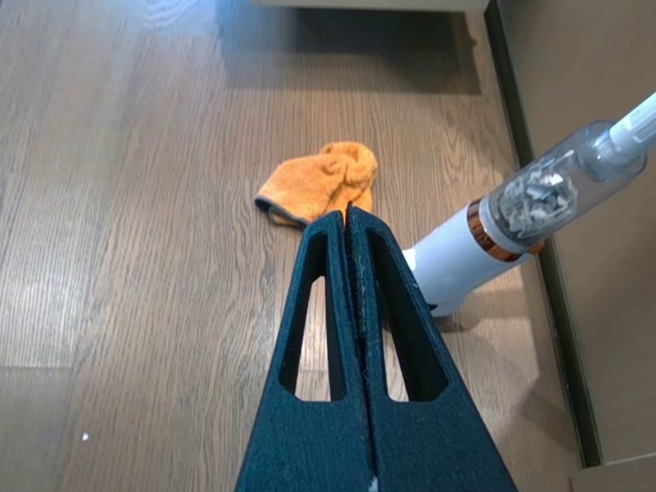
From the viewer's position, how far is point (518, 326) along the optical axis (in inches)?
29.96

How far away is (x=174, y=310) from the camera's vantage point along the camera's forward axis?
0.723 m

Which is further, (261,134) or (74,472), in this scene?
(261,134)

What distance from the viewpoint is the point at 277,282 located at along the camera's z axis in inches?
29.56

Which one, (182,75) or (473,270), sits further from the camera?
(182,75)

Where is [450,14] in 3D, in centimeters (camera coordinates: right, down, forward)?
(23.2, -44.5, 105.6)

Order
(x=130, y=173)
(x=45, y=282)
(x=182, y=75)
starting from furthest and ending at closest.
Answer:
(x=182, y=75)
(x=130, y=173)
(x=45, y=282)

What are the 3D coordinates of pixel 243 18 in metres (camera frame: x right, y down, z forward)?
(-0.160, -0.424, 1.002)

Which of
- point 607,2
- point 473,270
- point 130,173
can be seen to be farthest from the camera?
point 130,173

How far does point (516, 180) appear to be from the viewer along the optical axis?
52.6 cm

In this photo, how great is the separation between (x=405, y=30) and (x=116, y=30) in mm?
528

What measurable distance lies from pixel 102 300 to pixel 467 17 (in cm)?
84.0

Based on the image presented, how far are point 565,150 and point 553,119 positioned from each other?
0.998 ft

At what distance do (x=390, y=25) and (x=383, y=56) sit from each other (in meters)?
0.085

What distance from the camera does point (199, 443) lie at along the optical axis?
645mm

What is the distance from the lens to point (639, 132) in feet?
1.487

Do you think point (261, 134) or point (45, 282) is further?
point (261, 134)

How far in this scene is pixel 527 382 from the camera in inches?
28.44

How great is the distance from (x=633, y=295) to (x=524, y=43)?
458 millimetres

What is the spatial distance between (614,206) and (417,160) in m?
0.320

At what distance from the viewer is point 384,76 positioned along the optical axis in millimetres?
964

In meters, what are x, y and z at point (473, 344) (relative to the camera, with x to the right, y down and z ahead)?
(0.194, 0.132, 0.741)

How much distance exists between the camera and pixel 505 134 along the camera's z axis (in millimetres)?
924
